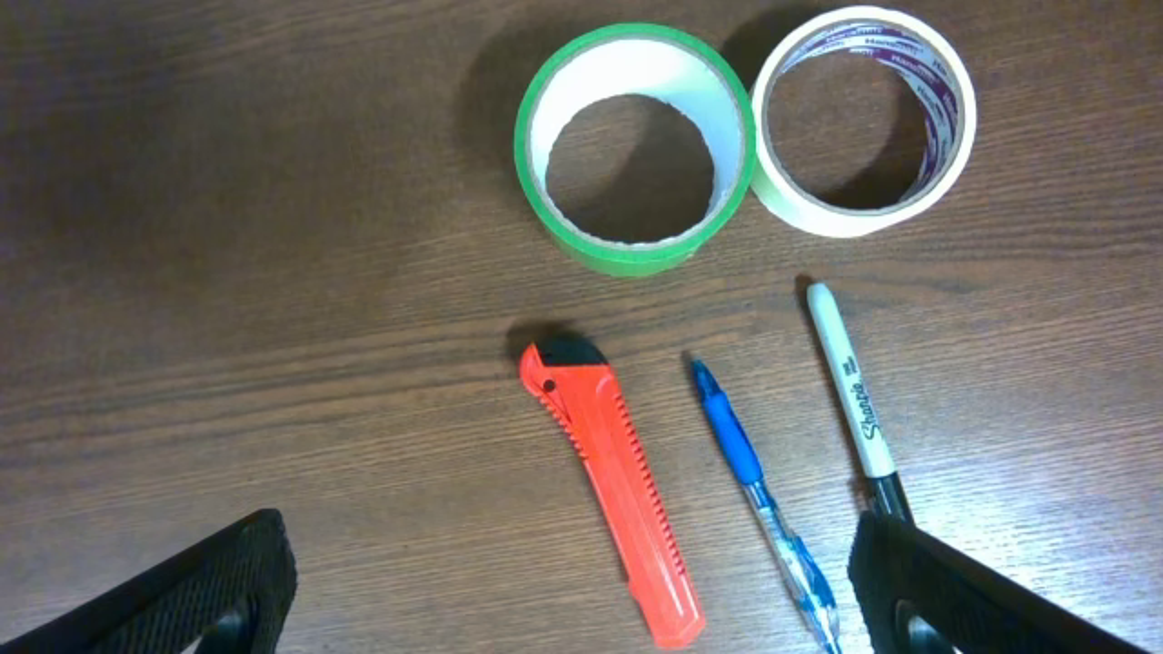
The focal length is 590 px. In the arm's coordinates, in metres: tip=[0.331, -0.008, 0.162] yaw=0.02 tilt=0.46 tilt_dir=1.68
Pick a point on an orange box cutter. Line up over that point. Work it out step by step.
Orange box cutter: pixel (567, 373)
Where the gripper would land: (593, 420)
Gap right in the image ≈ -0.012 m
Gap up in the image ≈ 0.019 m
Image right, in the arm's axes = (cos(yaw), sin(yaw)) = (cos(0.02), sin(0.02)) = (1.000, 0.020)
Image up, in the arm's axes = (-sin(yaw), cos(yaw)) = (-0.020, 1.000)
Move = gap right × image right + gap up × image up = -0.012 × (1.000, 0.020) + 0.019 × (-0.020, 1.000) = (-0.012, 0.019) m
Goal = tip + move = (0.331, -0.008) + (-0.012, 0.019) = (0.319, 0.011) m
Distance to move = √((-0.012)² + 0.019²) = 0.022 m
Lined up before the move (within 0.02 m)? 0.022 ≥ 0.02, so no
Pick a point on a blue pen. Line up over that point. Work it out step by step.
Blue pen: pixel (805, 582)
Where the gripper would land: (593, 420)
Gap right in the image ≈ 0.092 m
Gap up in the image ≈ -0.070 m
Image right, in the arm's axes = (cos(yaw), sin(yaw)) = (cos(0.02), sin(0.02)) = (1.000, 0.020)
Image up, in the arm's axes = (-sin(yaw), cos(yaw)) = (-0.020, 1.000)
Move = gap right × image right + gap up × image up = 0.092 × (1.000, 0.020) + (-0.070) × (-0.020, 1.000) = (0.093, -0.068) m
Goal = tip + move = (0.331, -0.008) + (0.093, -0.068) = (0.424, -0.076) m
Distance to move = √(0.093² + (-0.068)²) = 0.115 m
Lined up before the move (within 0.02 m)? 0.115 ≥ 0.02, so no
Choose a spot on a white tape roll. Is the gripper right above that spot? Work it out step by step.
White tape roll: pixel (874, 33)
Where the gripper would land: (593, 420)
Gap right in the image ≈ 0.117 m
Gap up in the image ≈ 0.164 m
Image right, in the arm's axes = (cos(yaw), sin(yaw)) = (cos(0.02), sin(0.02)) = (1.000, 0.020)
Image up, in the arm's axes = (-sin(yaw), cos(yaw)) = (-0.020, 1.000)
Move = gap right × image right + gap up × image up = 0.117 × (1.000, 0.020) + 0.164 × (-0.020, 1.000) = (0.114, 0.166) m
Goal = tip + move = (0.331, -0.008) + (0.114, 0.166) = (0.445, 0.158) m
Distance to move = √(0.114² + 0.166²) = 0.201 m
Lined up (within 0.02 m)? 0.201 ≥ 0.02, so no
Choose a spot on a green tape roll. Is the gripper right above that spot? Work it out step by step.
Green tape roll: pixel (636, 57)
Where the gripper would land: (593, 420)
Gap right in the image ≈ 0.016 m
Gap up in the image ≈ 0.145 m
Image right, in the arm's axes = (cos(yaw), sin(yaw)) = (cos(0.02), sin(0.02)) = (1.000, 0.020)
Image up, in the arm's axes = (-sin(yaw), cos(yaw)) = (-0.020, 1.000)
Move = gap right × image right + gap up × image up = 0.016 × (1.000, 0.020) + 0.145 × (-0.020, 1.000) = (0.013, 0.145) m
Goal = tip + move = (0.331, -0.008) + (0.013, 0.145) = (0.344, 0.137) m
Distance to move = √(0.013² + 0.145²) = 0.146 m
Lined up (within 0.02 m)? 0.146 ≥ 0.02, so no
